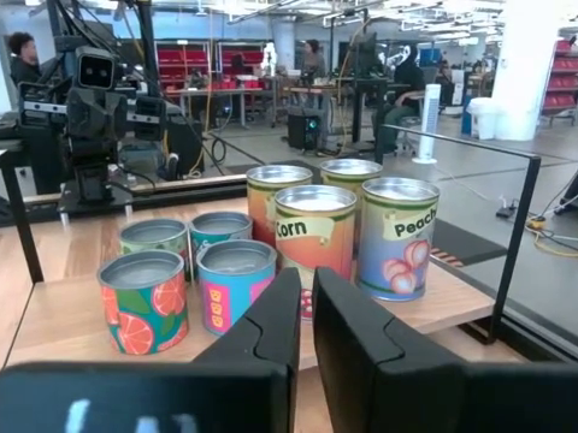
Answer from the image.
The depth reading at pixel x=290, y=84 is 5.03 meters.
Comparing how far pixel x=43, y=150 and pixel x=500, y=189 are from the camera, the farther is pixel x=500, y=189.
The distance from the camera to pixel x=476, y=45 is 5.07 meters.
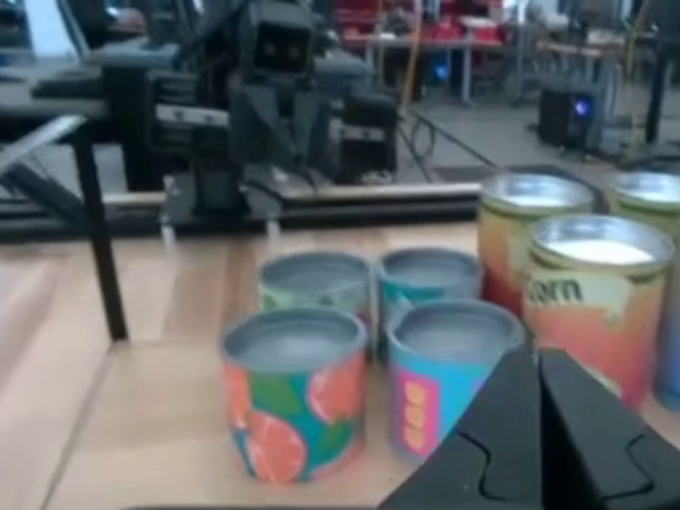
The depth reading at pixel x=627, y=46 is 4.53 meters.
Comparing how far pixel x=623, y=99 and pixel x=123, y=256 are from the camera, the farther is pixel x=623, y=99.
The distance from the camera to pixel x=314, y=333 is 0.32 meters.
